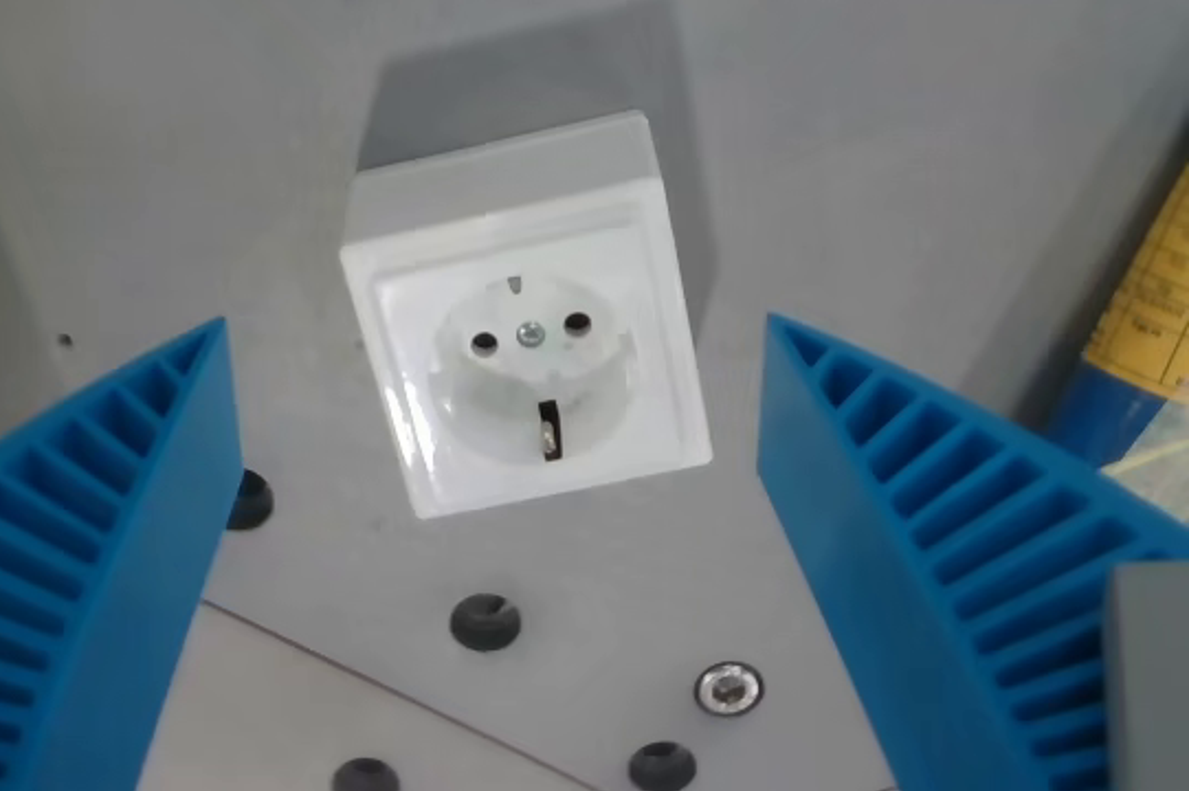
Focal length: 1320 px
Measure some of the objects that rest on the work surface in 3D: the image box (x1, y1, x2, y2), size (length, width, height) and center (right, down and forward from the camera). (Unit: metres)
white power socket: [341, 112, 712, 519], [0.062, 0.060, 0.049], [-0.013, -0.018, 0.272] m

